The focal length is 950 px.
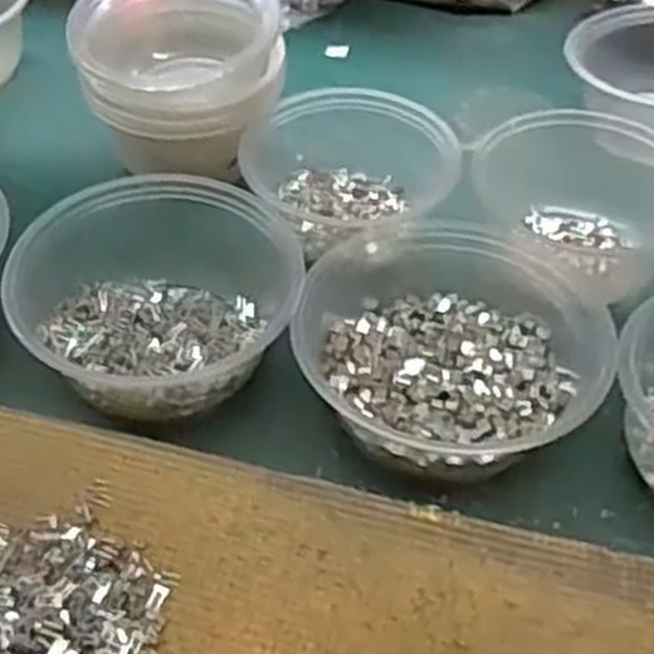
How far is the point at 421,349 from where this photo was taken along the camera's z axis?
1.488ft

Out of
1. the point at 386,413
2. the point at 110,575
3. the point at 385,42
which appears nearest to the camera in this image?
the point at 110,575

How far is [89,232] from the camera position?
0.47m

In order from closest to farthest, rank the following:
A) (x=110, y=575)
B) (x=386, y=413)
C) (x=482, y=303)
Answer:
(x=110, y=575)
(x=386, y=413)
(x=482, y=303)

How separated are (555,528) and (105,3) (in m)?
0.35

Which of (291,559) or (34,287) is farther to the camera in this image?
(34,287)

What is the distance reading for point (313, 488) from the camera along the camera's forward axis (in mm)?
421

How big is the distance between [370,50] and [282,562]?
0.41 meters

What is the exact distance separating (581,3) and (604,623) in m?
0.48

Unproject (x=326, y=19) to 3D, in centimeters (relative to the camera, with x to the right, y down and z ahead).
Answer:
(0.0, -22.7, 69.5)

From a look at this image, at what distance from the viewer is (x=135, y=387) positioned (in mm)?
421

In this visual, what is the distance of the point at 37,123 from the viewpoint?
24.87 inches

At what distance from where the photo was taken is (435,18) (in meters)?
0.71

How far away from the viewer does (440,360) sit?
44.6cm

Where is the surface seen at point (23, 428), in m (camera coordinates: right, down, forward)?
(-0.142, 0.047, 0.438)

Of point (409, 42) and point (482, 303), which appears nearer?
point (482, 303)

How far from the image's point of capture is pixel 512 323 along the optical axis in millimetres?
469

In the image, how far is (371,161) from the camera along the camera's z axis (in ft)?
1.84

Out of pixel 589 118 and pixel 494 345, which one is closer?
pixel 494 345

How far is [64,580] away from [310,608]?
3.83 inches

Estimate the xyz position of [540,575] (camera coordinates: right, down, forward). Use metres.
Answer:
(0.085, 0.100, 0.402)

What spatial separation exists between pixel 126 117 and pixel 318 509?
24.2 cm

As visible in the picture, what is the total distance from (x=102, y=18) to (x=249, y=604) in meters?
0.32
